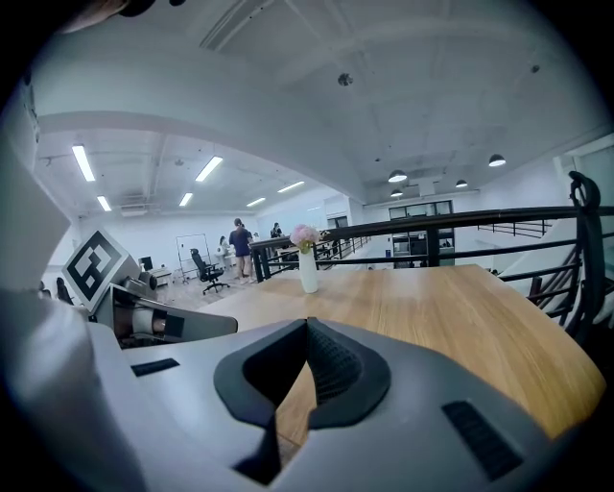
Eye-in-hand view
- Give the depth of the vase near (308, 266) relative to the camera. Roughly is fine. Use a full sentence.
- The image puts the vase near (308, 266) at a depth of 0.6 m.
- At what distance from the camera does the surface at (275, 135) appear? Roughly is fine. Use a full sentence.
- The distance from the camera to the surface at (275, 135) is 1.8 m.
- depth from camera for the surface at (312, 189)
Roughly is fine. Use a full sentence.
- The range from the camera to the surface at (312, 189) is 5.4 m.
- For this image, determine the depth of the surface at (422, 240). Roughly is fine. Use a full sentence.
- The estimated depth of the surface at (422, 240) from the camera is 5.1 m.
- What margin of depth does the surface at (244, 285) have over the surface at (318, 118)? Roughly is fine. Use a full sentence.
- The distance from the camera to the surface at (244, 285) minus the distance to the surface at (318, 118) comes out to 1.1 m.
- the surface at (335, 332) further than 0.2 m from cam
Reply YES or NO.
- NO.
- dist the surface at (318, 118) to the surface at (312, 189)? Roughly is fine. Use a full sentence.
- The actual distance between the surface at (318, 118) and the surface at (312, 189) is close to 3.1 m.
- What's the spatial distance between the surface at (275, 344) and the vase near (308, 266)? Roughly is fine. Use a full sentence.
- The segment joining the surface at (275, 344) and the vase near (308, 266) has a length of 0.5 m.
